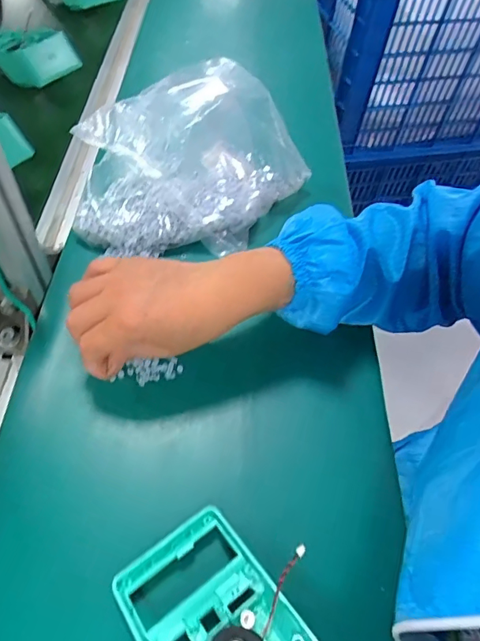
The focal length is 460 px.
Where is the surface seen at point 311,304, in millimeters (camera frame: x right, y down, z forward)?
(54, -13, 352)

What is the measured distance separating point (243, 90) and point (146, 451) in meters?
0.35

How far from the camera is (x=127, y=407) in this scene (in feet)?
1.20

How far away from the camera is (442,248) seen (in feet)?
1.17

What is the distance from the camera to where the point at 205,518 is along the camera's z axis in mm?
315

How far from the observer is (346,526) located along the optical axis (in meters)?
0.34

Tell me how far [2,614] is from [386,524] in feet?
0.85

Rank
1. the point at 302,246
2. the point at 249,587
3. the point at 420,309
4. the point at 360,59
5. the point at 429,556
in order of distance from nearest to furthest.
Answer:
1. the point at 429,556
2. the point at 249,587
3. the point at 302,246
4. the point at 420,309
5. the point at 360,59

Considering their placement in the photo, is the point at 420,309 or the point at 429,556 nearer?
the point at 429,556

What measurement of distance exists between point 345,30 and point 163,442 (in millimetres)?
972

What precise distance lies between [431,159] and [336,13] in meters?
0.44

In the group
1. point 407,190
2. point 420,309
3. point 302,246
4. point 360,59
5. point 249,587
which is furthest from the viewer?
point 407,190

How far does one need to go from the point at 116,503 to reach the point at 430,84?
108.6 centimetres

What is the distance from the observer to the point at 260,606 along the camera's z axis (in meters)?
0.28

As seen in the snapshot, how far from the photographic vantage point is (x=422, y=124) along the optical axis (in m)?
1.13

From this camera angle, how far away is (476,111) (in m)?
1.13

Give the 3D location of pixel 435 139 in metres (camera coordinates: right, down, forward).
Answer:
(0.496, -0.461, 1.178)

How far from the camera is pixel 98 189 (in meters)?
0.47

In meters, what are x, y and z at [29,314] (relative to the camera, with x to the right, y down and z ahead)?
(-0.178, -0.005, 0.383)

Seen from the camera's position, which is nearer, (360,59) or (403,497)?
(403,497)

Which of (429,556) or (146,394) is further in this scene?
(146,394)

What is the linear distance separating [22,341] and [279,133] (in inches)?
12.50

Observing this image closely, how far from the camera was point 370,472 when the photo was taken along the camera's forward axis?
14.33 inches
